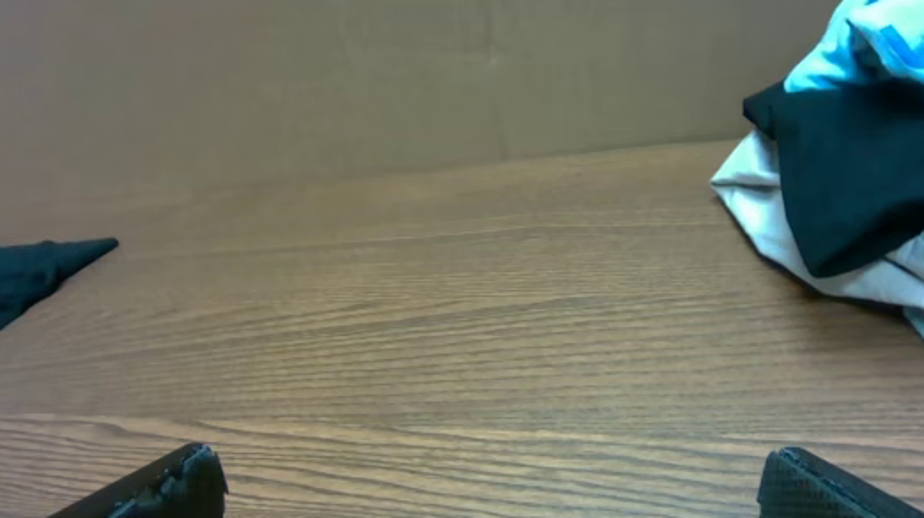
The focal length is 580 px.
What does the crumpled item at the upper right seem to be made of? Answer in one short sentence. It seems to be made of fabric.
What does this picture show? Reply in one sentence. A robot gripper's two dark fingertips reach over a wood-grain surface, with a dark piece of fabric at the left edge and a bunch of black, white and blue fabric at the upper right.
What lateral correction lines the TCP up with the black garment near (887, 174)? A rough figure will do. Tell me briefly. Looks like 199 mm to the right.
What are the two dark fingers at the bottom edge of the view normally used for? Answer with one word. Gripping
